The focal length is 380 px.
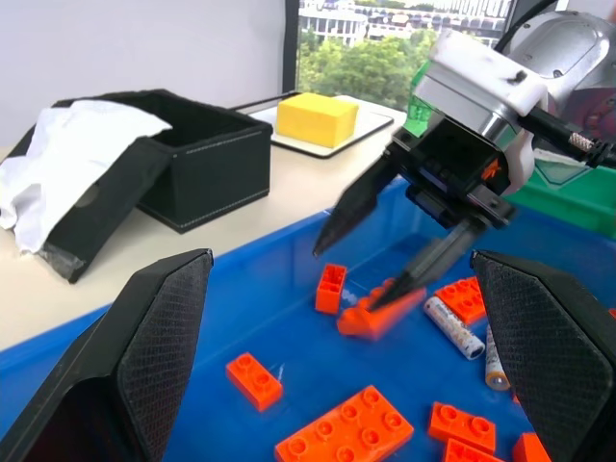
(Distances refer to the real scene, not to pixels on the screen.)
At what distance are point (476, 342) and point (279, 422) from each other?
0.424 ft

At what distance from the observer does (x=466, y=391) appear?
0.216 m

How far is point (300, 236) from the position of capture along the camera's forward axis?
24.5cm

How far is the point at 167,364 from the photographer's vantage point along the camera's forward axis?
2.83 inches

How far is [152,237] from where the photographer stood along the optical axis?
34.1 cm

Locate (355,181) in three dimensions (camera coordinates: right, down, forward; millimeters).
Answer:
(29, -29, 220)

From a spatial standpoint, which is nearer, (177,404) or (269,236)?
(177,404)

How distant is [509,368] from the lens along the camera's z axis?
8.3 cm

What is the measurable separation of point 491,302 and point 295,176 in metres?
0.408

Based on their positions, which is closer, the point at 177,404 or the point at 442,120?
the point at 177,404

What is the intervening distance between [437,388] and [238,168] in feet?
0.868

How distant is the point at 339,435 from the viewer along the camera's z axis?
17.7 centimetres

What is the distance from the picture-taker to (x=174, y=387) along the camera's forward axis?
0.075 meters

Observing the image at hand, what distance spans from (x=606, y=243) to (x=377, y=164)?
190 millimetres

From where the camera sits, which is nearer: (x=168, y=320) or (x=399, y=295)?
(x=168, y=320)

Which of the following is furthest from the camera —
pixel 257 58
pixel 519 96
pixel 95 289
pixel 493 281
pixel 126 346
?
pixel 257 58

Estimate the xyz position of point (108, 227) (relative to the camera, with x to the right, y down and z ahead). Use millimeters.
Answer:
(-150, -3, 289)

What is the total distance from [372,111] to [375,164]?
58.6 centimetres

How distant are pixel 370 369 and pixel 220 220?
0.715 feet

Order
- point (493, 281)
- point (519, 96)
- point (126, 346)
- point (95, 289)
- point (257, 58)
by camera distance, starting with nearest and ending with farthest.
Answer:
point (126, 346)
point (493, 281)
point (519, 96)
point (95, 289)
point (257, 58)

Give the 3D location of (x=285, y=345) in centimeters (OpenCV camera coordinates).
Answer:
(-1.2, 7.2, 24.0)

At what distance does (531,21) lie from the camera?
8.41 inches

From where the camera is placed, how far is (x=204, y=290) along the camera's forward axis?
96 millimetres
